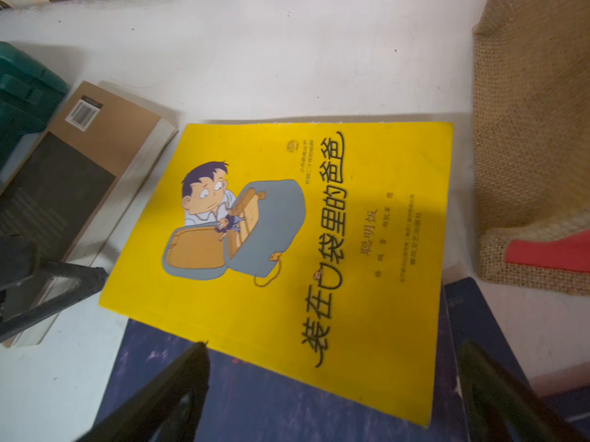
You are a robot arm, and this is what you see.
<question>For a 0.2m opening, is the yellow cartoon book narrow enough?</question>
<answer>yes</answer>
